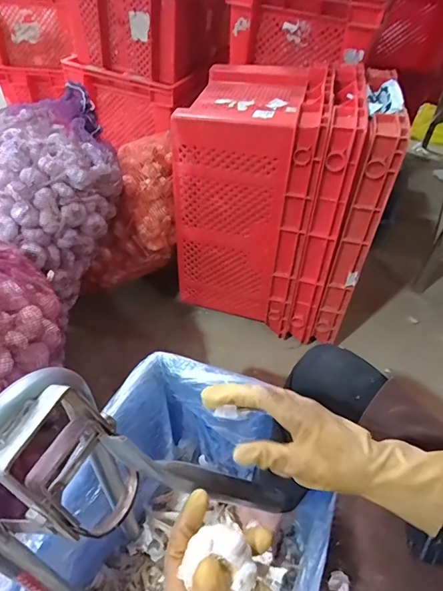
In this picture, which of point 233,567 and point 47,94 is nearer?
point 233,567

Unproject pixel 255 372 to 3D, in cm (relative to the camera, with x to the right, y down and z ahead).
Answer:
(9.1, 20.5, 109.4)

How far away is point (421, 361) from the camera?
1247mm

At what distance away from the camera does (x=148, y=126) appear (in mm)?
1559

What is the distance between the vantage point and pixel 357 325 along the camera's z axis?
1512mm

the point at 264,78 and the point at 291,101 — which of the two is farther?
the point at 264,78

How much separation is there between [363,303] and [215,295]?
59.9cm

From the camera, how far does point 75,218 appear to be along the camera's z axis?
85.7cm

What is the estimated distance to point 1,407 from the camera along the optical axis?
278mm

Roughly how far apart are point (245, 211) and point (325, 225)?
184 mm

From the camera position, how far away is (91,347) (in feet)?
3.52

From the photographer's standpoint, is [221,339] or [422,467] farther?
[221,339]

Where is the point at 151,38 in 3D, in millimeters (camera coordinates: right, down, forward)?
(-229, -835, 1338)

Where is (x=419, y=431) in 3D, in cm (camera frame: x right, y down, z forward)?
(21.4, 14.7, 44.7)

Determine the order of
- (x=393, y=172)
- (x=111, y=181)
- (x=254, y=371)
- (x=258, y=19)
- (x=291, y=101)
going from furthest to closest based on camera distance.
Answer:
(x=258, y=19), (x=254, y=371), (x=291, y=101), (x=111, y=181), (x=393, y=172)

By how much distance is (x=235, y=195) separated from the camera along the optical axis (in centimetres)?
92.6

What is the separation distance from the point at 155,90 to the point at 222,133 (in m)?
0.73

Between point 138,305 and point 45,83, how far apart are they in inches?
54.00

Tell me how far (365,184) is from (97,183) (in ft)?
1.86

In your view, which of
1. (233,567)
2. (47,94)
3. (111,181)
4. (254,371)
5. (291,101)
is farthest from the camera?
(47,94)

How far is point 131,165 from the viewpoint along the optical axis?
1058mm

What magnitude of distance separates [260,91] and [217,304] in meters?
0.58

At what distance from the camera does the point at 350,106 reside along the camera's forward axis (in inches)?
32.52
